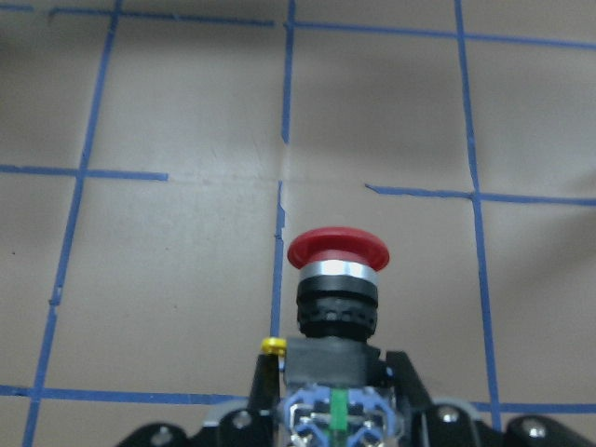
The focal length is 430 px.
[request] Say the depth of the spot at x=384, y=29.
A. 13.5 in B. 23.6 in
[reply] B
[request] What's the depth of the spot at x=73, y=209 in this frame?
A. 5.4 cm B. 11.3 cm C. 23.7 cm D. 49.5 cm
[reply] D
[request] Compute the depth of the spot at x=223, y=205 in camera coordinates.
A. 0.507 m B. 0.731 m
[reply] A
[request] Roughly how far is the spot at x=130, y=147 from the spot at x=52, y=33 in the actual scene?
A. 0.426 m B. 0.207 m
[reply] B
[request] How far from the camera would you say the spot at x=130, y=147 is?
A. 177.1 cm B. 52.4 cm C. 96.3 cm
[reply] B
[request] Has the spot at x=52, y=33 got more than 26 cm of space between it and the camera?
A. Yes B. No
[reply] A
